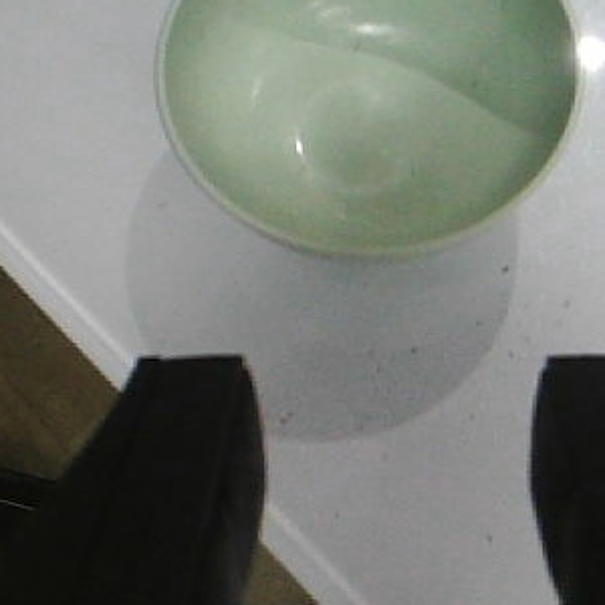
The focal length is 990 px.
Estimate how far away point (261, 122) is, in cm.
34.1
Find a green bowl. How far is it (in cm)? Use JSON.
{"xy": [368, 65], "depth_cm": 35.6}
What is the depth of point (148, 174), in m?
0.359
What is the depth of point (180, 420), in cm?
9.8
